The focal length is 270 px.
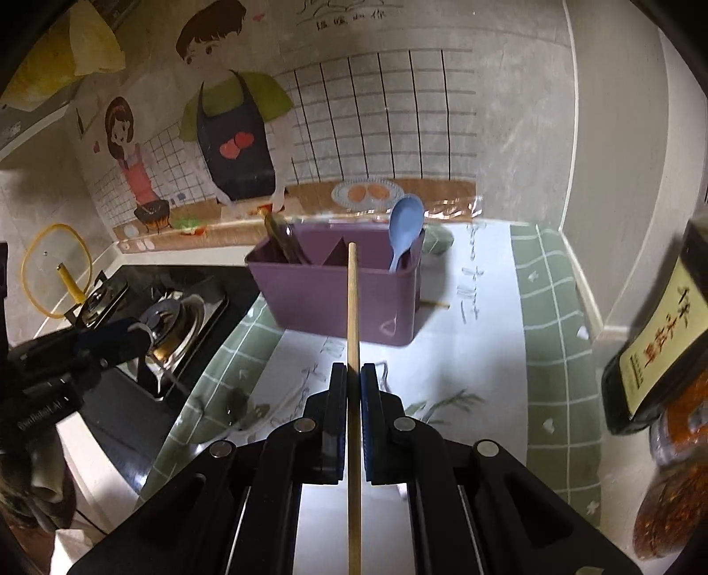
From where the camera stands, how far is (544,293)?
277mm

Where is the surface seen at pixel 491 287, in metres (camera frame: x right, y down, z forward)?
(0.187, -0.018, 0.334)

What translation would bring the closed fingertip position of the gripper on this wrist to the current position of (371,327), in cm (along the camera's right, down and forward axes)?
(1.9, -0.7, 16.2)

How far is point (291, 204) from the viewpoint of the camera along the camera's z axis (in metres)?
0.455

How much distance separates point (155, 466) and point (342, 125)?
1.668 feet

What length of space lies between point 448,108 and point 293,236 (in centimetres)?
26.7

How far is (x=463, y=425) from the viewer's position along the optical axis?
0.222 m

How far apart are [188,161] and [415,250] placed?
0.505m

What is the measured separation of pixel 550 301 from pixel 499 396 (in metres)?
0.135

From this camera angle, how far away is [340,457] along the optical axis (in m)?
0.069

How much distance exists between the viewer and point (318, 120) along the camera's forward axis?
1.088ft

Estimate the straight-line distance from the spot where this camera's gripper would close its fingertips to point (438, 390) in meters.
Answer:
0.161

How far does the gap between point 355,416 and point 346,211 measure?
382mm

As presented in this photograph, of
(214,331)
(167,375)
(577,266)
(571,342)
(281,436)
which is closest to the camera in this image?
(281,436)

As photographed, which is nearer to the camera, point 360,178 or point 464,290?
point 464,290

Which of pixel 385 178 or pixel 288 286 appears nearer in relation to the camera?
pixel 288 286

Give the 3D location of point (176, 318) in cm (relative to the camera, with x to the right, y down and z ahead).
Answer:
(-26.8, 2.8, 35.1)

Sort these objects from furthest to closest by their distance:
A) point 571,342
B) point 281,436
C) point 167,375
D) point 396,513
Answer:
point 167,375
point 571,342
point 396,513
point 281,436

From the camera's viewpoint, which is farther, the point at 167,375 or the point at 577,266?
the point at 167,375

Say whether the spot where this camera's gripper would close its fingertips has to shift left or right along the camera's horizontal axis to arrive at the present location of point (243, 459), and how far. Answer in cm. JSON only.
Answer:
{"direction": "left", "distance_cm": 3.3}

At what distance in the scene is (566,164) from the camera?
0.834 ft

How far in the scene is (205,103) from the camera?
0.335 meters

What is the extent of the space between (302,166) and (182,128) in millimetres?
285

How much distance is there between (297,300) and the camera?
0.299m

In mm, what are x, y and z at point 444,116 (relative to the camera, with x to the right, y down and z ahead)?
(118, -240, 280)

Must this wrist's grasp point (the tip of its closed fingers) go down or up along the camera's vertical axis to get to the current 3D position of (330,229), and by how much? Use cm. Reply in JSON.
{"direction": "up", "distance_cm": 12.0}

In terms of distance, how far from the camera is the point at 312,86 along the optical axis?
0.961 feet
